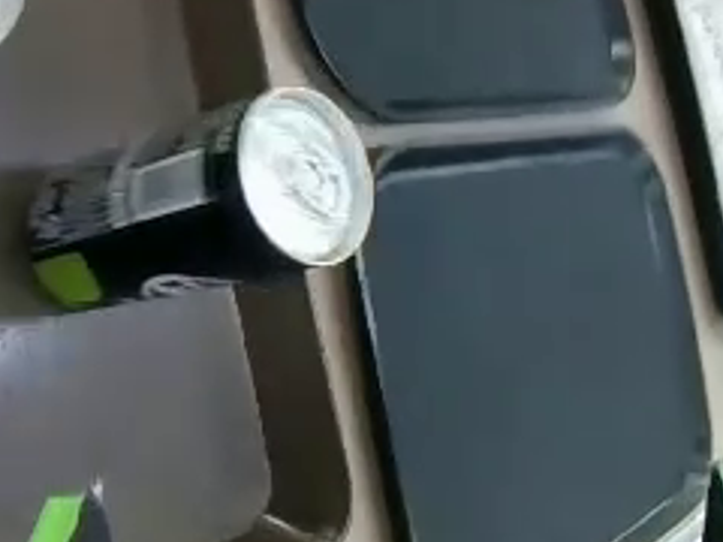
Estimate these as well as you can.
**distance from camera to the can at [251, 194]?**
288 millimetres

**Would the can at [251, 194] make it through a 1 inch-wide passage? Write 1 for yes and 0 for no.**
0

